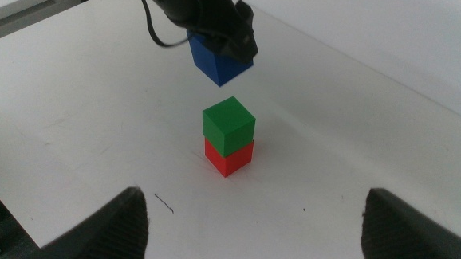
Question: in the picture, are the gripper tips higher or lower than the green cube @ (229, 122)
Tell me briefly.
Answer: The gripper tips are lower in the picture.

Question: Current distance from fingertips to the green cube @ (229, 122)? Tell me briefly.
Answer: Around 336 millimetres to the green cube @ (229, 122).

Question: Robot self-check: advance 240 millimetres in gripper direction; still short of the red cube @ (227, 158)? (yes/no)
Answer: yes

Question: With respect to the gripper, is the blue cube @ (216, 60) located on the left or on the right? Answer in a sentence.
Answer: I'm going with left.

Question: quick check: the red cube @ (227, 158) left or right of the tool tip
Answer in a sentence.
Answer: The answer is left.

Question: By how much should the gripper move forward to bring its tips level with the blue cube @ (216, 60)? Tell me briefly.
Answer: About 256 millimetres.

